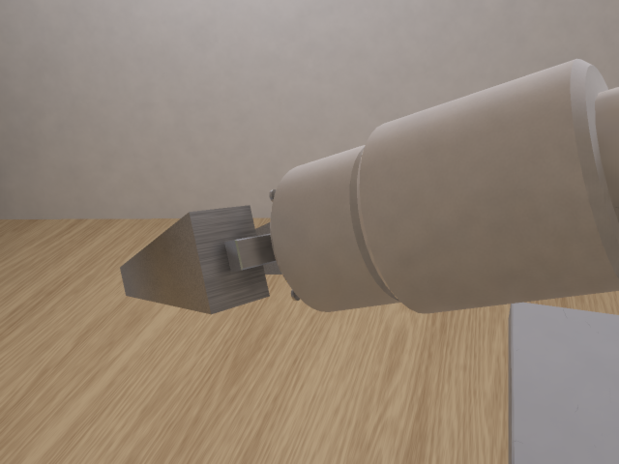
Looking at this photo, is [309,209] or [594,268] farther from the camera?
[309,209]

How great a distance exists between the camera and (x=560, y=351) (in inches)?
27.32

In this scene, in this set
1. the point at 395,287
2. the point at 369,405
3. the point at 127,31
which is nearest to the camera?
the point at 395,287

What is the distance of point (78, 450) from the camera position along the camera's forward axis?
1.39 meters

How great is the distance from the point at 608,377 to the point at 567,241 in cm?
57.2

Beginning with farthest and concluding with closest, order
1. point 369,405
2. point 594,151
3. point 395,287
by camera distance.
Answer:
point 369,405 → point 395,287 → point 594,151

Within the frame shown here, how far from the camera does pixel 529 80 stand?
178 mm

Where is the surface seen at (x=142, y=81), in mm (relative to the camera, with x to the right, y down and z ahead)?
(-620, -559, 2263)

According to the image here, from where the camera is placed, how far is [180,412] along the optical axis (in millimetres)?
1497

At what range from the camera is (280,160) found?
7.845ft

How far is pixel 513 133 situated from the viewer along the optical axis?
168 mm

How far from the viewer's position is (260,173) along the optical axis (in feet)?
7.93

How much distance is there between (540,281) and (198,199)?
2357 millimetres

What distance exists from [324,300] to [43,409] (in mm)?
1510

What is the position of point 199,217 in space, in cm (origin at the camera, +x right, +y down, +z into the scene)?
(-3.8, -0.5, 21.0)

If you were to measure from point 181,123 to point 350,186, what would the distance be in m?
2.22

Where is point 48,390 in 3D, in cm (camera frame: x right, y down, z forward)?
(-67.5, 41.0, 157.8)

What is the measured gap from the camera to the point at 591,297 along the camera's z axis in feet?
6.34

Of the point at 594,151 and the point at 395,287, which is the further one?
the point at 395,287

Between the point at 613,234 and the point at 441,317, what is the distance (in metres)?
1.74

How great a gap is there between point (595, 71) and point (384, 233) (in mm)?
80

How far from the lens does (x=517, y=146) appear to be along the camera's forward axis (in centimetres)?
16.6

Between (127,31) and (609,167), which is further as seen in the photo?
(127,31)
